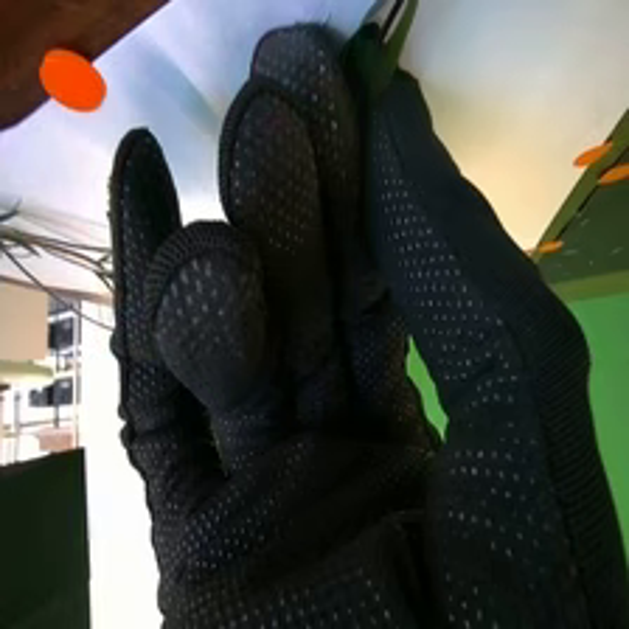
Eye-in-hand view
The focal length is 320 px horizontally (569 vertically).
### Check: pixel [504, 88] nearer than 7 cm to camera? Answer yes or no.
No.

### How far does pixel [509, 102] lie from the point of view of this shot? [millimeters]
121

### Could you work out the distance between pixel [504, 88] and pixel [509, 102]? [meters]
0.007

